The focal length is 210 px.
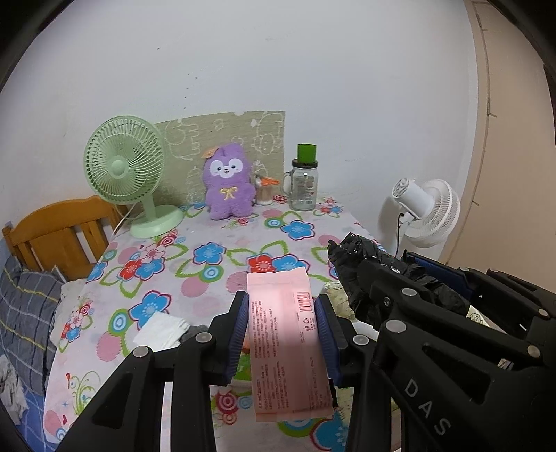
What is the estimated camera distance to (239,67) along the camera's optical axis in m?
0.456

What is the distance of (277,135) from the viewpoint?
23.80 inches

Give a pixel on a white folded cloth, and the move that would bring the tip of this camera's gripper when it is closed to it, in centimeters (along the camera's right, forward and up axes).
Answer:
(160,329), offset (-15.7, 10.2, -7.9)

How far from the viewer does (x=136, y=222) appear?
51.6 cm

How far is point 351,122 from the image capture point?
24.45 inches

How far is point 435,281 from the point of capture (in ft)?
0.281

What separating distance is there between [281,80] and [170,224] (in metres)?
0.530

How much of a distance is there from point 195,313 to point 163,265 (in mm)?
161

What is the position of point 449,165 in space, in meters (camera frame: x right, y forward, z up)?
(0.867, 0.789, 0.399)

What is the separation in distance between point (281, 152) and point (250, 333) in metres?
0.629

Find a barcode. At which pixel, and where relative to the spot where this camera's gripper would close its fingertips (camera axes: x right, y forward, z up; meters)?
(304,302), offset (0.014, -0.013, 0.001)

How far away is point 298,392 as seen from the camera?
0.084 m

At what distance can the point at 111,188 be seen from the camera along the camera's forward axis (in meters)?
0.360

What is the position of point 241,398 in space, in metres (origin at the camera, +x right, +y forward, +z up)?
(-0.046, 0.203, -0.186)

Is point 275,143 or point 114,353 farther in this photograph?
point 275,143

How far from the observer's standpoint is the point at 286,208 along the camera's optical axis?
0.619 m

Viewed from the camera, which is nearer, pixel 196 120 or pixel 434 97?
pixel 196 120

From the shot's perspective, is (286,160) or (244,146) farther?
(286,160)

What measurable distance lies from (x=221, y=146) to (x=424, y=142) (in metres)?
0.832

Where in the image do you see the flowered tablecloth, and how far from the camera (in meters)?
(194, 257), 0.425 meters
